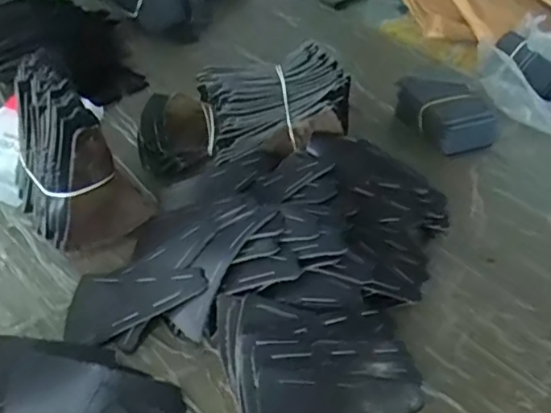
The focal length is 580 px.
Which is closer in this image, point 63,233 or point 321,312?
point 321,312

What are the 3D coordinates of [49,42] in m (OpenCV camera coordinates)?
(-0.290, -0.211, 0.757)

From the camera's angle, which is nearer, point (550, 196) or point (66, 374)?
point (66, 374)

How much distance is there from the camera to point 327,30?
2.789 feet

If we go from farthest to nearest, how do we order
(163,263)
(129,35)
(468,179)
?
(129,35)
(468,179)
(163,263)

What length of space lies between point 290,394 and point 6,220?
336mm

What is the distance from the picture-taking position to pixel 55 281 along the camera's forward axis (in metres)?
0.52

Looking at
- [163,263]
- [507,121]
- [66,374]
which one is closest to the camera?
[66,374]

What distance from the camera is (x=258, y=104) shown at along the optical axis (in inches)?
24.07

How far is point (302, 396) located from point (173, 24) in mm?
587

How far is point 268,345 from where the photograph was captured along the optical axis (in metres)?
0.42

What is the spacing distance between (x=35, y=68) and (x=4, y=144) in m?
0.14

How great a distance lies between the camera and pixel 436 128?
65.3 cm

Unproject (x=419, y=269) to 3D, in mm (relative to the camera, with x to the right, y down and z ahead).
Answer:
(123, 54, 498)

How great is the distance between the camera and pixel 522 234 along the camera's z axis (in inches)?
22.46

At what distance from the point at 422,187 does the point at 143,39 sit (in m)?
0.47

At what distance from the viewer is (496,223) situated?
1.902 feet

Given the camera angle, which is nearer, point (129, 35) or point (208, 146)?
point (208, 146)

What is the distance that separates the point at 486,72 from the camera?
748 millimetres

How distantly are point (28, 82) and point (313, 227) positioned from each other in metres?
0.28

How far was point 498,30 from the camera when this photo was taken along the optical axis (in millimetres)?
879

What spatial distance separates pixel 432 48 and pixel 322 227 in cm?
51.4

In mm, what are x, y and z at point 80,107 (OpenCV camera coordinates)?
(-156, -79, 469)
